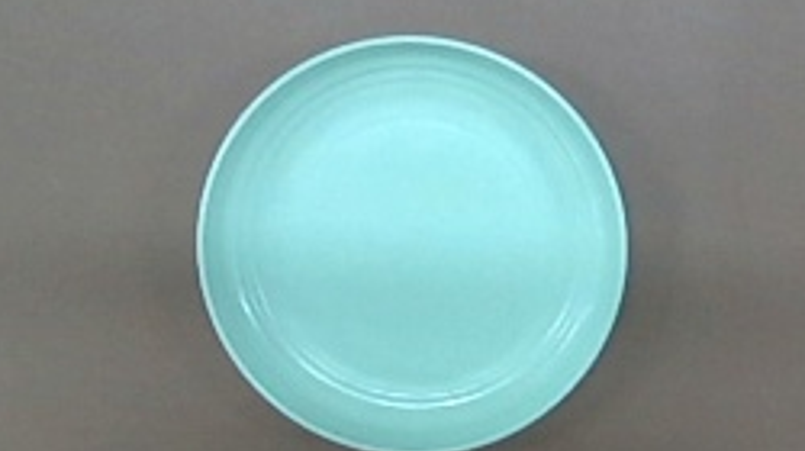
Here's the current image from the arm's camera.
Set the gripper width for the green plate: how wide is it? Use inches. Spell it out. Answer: Eight inches.
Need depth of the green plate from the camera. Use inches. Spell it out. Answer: Twenty-three inches.
